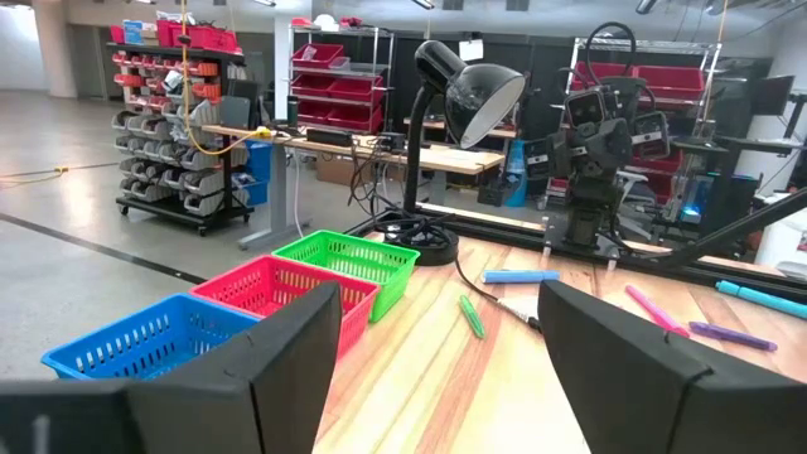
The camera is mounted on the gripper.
**Would the blue bin at 139,347 remain out ahead of the end effector after it moves 40cm forward?**
No.

**Is the tool tip left of the blue bin at 139,347?**
No.

**What's the gripper-frame vertical offset between the gripper's line and the blue bin at 139,347?**
That's 15.2cm down, gripper frame.

